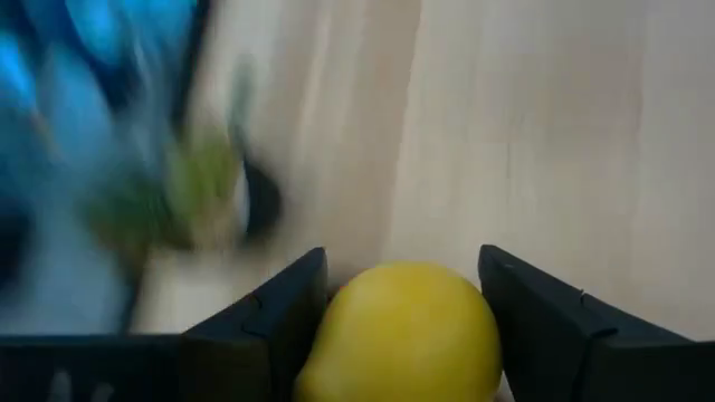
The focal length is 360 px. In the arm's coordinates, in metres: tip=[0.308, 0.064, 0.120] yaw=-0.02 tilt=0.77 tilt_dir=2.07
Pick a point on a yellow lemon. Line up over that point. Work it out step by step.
Yellow lemon: pixel (408, 334)
Going straight down, the gripper lands at: (470, 293)
Offset right in the image ≈ 0.014 m (measured parallel to the ground, though from here the point appears left of the landing spot)
Offset up in the image ≈ -0.018 m
Image right, in the arm's axes = (cos(yaw), sin(yaw)) = (cos(-0.02), sin(-0.02)) = (1.000, -0.020)
Image up, in the arm's axes = (-sin(yaw), cos(yaw)) = (0.020, 1.000)
Move = offset right × image right + offset up × image up = 0.014 × (1.000, -0.020) + (-0.018) × (0.020, 1.000) = (0.014, -0.018) m
Target = tip + move = (0.308, 0.064) + (0.014, -0.018) = (0.322, 0.046) m
Distance to move = √(0.014² + (-0.018)²) = 0.023 m
Already lined up (within 0.02 m)? 0.023 ≥ 0.02, so no
